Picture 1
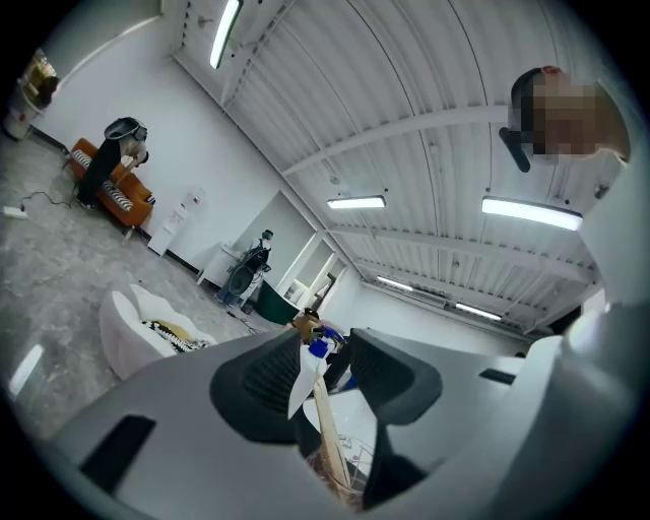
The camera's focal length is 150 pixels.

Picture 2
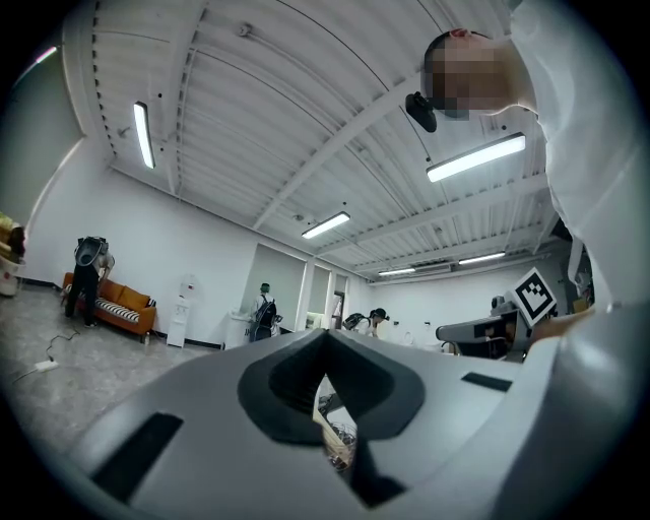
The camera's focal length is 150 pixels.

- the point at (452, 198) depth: 1.93m
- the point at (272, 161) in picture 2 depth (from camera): 1.86m
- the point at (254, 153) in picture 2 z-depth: 1.73m
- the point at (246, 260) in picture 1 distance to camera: 2.34m
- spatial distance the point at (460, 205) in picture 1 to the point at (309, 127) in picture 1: 2.42m
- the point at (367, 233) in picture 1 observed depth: 3.34m
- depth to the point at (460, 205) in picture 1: 1.60m
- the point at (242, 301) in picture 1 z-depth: 2.68m
